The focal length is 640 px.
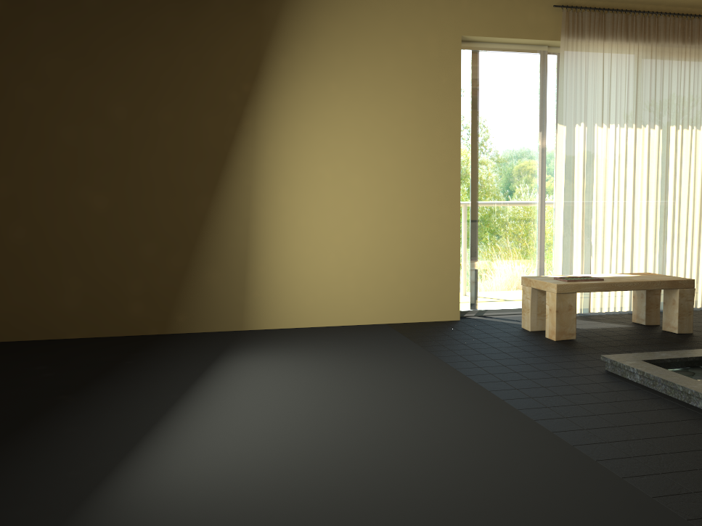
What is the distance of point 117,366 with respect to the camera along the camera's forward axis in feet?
12.7

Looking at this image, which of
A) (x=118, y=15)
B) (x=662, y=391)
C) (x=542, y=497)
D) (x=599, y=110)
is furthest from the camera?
(x=599, y=110)

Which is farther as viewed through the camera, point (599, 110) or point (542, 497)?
point (599, 110)

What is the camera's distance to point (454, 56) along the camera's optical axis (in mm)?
5143

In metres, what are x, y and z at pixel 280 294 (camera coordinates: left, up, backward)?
(0.55, -0.24, -5.00)

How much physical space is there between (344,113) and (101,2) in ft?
6.26

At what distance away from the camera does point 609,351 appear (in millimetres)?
4161

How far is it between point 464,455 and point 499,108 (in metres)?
3.72

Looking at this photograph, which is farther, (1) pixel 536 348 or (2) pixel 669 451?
(1) pixel 536 348

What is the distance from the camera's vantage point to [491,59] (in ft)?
17.7

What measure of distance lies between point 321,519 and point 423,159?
3646mm

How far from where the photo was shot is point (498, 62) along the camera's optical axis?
5.41 m

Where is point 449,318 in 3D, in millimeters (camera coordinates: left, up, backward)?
(-815, -461, -5316)

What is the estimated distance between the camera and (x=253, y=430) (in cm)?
274

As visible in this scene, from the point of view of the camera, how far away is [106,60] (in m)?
4.59

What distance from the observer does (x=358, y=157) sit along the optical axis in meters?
5.04

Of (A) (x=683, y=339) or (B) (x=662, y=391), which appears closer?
(B) (x=662, y=391)

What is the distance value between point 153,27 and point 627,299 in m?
4.46

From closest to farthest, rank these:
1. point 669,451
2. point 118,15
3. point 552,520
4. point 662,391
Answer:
point 552,520 < point 669,451 < point 662,391 < point 118,15

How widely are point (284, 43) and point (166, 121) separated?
3.48 ft

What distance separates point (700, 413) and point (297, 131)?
3.29 m

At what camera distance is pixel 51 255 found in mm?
4619

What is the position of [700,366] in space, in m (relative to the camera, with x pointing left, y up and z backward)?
(-2.02, -0.59, -3.72)
